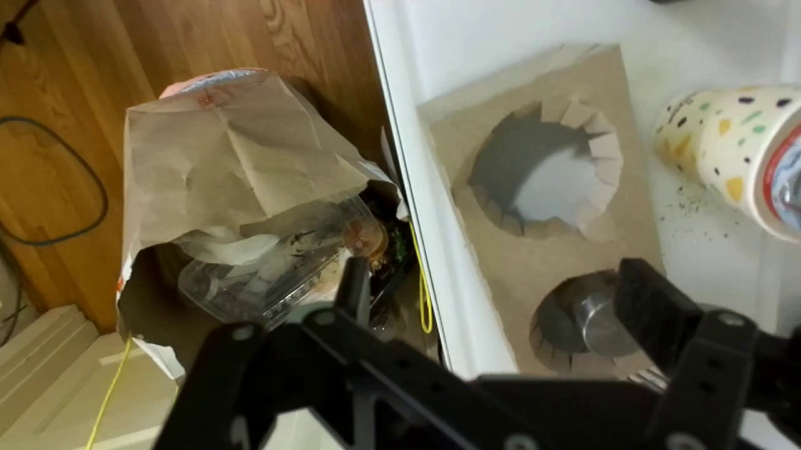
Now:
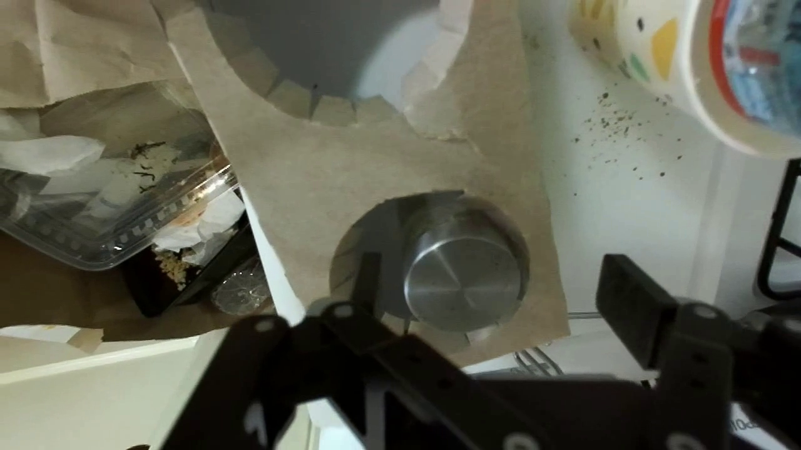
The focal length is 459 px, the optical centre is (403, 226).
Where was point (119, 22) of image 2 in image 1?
[287, 147]
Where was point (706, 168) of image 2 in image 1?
[757, 228]
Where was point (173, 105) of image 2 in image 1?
[322, 202]
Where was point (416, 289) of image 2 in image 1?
[590, 331]
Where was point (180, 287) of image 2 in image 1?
hidden
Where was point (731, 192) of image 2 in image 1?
[779, 243]
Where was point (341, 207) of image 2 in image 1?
[540, 285]
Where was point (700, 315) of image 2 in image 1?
on the gripper
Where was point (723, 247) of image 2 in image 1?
[778, 283]
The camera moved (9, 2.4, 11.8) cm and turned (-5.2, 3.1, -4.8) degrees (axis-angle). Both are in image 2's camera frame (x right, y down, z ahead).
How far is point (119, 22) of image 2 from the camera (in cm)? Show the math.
Same point in image 1: (287, 147)
Lens distortion: small
Corrected for the turn = (287, 147) rotated by (5.2, -3.1, 4.8) degrees = (267, 91)
Parallax in x = 267 - 119 = 148 px
Pixels from centre = 267 - 403 = -136 px
Depth = (focal length * move right - pixels from centre * move ahead) / parallax = (459 * 9 - (-136) * 11.8) / 148 = (4131 - (-1604.8)) / 148 = 5735.8 / 148 = 38.8 cm
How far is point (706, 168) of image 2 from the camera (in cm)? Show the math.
Same point in image 1: (757, 228)
Lens distortion: small
Corrected for the turn = (757, 228) rotated by (5.2, -3.1, 4.8) degrees = (720, 215)
Parallax in y = 215 - 168 = 47 px
Pixels from centre = 215 - 226 = -11 px
Depth = (focal length * move down - pixels from centre * move ahead) / parallax = (459 * 2.4 - (-11) * 11.8) / 47 = (1101.6 - (-129.8)) / 47 = 1231.4 / 47 = 26.2 cm
